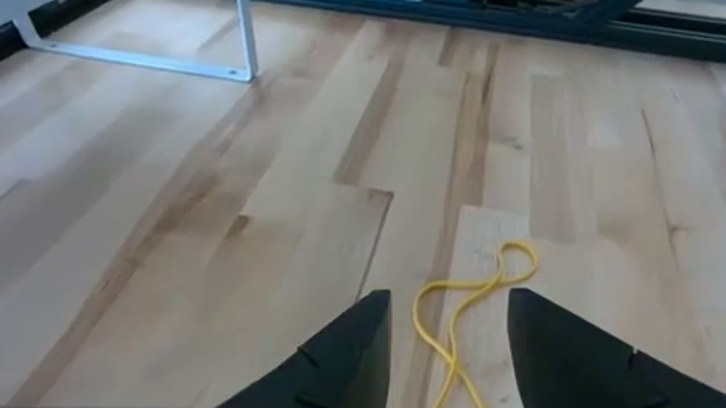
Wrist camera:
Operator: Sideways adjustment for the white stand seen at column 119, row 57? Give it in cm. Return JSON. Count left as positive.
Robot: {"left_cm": 26.5}
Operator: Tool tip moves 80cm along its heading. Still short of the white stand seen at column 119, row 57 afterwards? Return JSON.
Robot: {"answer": false}
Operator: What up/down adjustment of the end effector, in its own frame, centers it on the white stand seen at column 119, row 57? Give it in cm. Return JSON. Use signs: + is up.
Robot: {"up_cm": 4.4}
